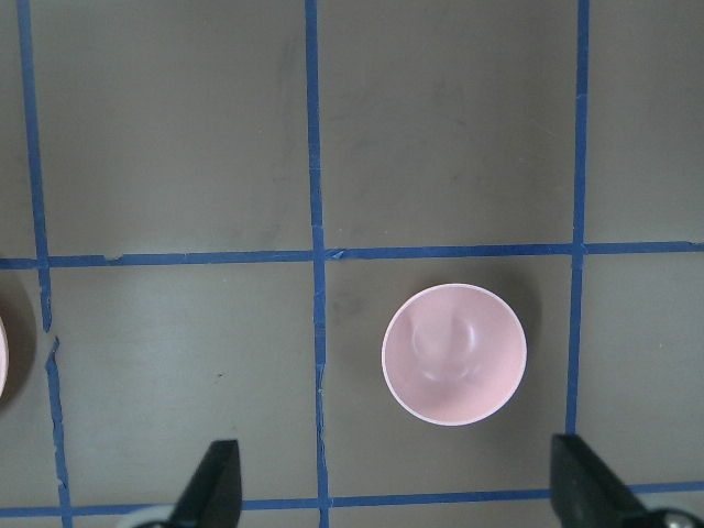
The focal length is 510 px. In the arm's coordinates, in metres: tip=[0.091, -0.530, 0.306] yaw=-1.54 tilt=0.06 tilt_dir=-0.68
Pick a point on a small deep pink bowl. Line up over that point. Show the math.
Small deep pink bowl: pixel (453, 349)
Spot straight below the gripper: (357, 310)
Gap right in the image ≈ 0.088 m
Gap up in the image ≈ -0.038 m
Image right, in the arm's axes = (cos(yaw), sin(yaw)) = (cos(-1.54), sin(-1.54)) = (0.031, -1.000)
Image up, in the arm's axes = (-sin(yaw), cos(yaw)) = (1.000, 0.031)
Move = gap right × image right + gap up × image up = 0.088 × (0.031, -1.000) + (-0.038) × (1.000, 0.031) = (-0.035, -0.089) m
Target = tip + move = (0.091, -0.530) + (-0.035, -0.089) = (0.056, -0.619) m
Length of the move = √((-0.035)² + (-0.089)²) = 0.096 m
Lined up to begin with (within 0.02 m)? 0.096 ≥ 0.02, so no
